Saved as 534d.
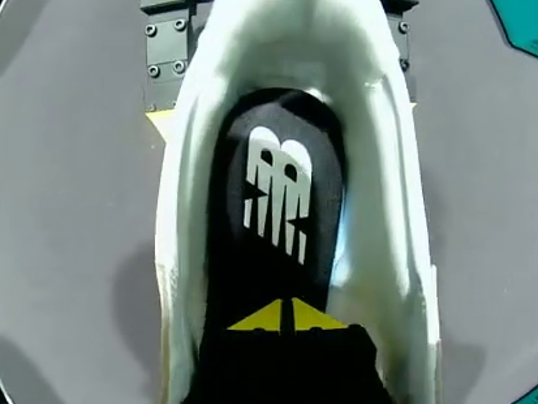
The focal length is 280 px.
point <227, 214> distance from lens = 5 inches
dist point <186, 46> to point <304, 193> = 3 inches
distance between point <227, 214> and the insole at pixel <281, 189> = 1 inch
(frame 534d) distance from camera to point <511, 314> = 6 inches
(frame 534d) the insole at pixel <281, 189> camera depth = 5 inches
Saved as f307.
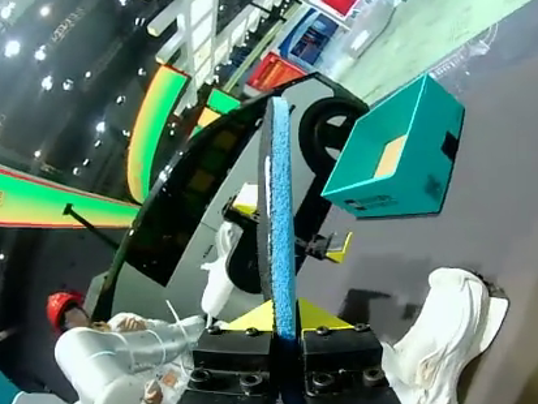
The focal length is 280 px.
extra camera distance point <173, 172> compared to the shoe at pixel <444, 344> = 99 inches
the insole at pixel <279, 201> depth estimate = 4 inches
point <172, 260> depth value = 103 inches
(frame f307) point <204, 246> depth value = 102 inches
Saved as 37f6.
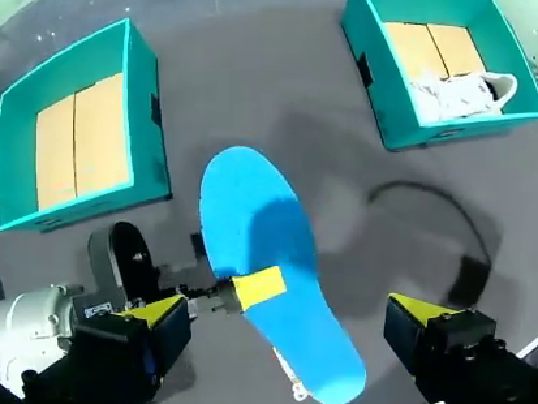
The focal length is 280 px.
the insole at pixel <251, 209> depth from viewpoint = 9 inches
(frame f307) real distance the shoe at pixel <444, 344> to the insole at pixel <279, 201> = 11 inches
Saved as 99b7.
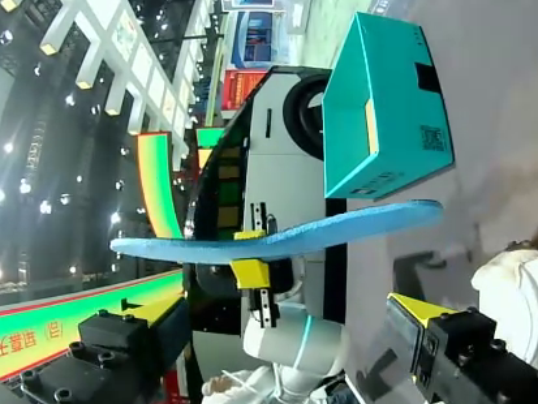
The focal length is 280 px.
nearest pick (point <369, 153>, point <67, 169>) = point <369, 153>
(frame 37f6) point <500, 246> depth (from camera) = 18 inches
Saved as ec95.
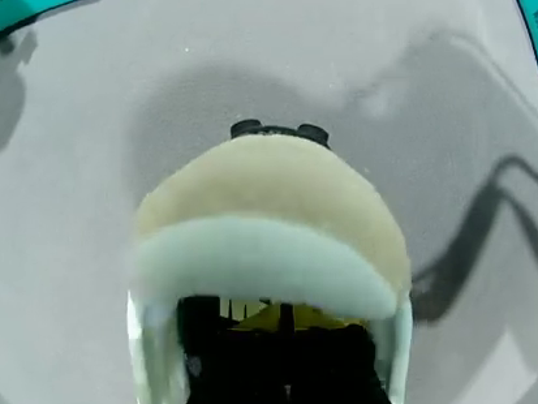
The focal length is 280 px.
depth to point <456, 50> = 6 inches
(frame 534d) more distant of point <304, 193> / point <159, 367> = point <159, 367>
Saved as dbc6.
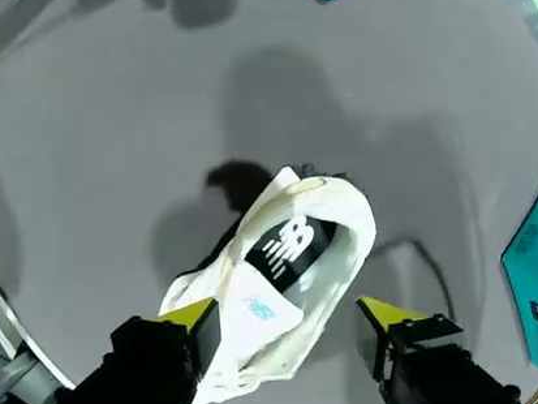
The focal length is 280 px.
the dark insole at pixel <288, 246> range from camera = 9 inches
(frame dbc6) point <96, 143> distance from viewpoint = 10 inches
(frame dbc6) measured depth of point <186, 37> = 10 inches
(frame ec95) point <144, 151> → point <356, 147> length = 5 inches
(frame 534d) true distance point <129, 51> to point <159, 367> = 9 inches
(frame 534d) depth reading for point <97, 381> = 6 inches
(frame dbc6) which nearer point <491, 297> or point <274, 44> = point <274, 44>
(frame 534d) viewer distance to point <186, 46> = 4 inches
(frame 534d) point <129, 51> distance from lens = 6 inches
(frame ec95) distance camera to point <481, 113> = 6 inches
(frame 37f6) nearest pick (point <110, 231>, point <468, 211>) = point <110, 231>
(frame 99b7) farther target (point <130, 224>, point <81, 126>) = point <130, 224>
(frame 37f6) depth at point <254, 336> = 18 inches
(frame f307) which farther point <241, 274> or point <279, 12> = point <279, 12>
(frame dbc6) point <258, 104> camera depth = 10 inches
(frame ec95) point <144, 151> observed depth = 6 inches
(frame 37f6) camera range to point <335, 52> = 19 inches
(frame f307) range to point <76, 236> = 218 inches
